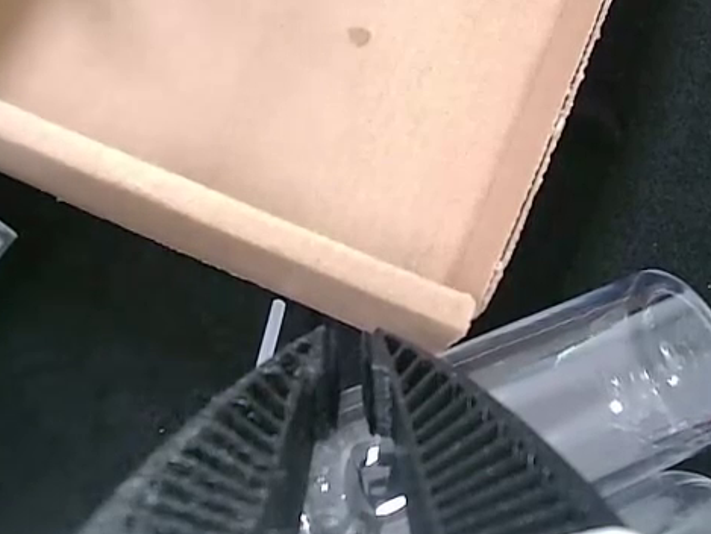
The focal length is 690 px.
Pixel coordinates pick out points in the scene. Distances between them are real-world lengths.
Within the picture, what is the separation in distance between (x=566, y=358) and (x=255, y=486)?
97 millimetres

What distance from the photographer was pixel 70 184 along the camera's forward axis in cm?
14.5

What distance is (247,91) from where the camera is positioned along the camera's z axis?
186 millimetres

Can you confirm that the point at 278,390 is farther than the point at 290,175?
No

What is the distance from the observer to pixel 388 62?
0.188 meters

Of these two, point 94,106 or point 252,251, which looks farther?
point 94,106

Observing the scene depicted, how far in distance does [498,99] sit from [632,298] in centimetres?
6.4

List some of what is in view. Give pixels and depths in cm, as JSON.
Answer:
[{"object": "cardboard box", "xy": [223, 225], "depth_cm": 12.6}]

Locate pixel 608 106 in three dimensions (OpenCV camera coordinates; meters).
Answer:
(0.071, -0.045, 0.189)

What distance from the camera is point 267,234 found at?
12.5 cm

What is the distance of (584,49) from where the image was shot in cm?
14.6

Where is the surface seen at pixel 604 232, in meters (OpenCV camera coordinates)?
(0.067, -0.009, 0.181)

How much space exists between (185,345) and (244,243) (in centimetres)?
5.3

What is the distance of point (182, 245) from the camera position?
0.522 ft

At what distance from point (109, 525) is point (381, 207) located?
11.0cm

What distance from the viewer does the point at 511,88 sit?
187 millimetres

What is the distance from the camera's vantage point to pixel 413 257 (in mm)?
177

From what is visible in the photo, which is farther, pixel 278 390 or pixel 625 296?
pixel 625 296
